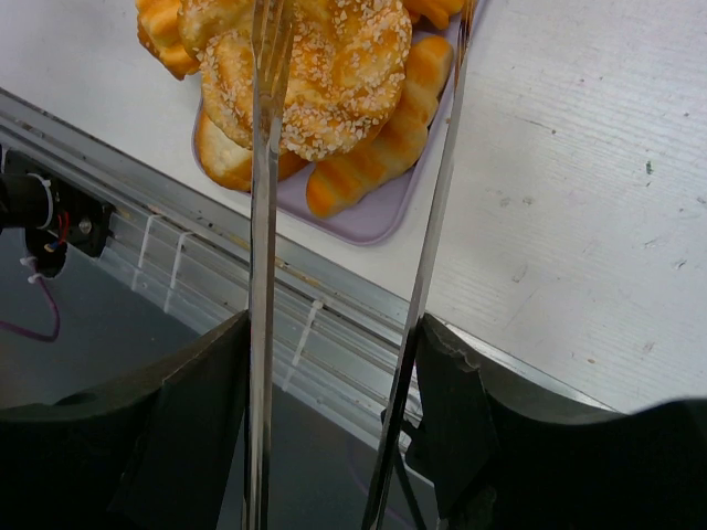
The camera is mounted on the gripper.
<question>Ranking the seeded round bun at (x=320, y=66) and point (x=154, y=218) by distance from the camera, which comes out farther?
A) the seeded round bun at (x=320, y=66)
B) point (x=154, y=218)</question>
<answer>B)</answer>
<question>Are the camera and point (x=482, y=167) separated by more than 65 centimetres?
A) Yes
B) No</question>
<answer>B)</answer>
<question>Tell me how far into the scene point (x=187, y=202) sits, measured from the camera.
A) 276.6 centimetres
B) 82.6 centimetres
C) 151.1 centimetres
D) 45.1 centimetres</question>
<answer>D)</answer>
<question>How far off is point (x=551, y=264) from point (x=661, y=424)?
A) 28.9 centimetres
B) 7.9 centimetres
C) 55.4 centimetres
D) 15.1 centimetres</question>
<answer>A)</answer>
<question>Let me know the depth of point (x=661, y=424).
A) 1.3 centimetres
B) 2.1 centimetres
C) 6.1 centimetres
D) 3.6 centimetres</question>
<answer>D)</answer>
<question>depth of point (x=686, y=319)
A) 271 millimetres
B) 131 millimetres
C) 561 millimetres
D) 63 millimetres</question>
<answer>A)</answer>
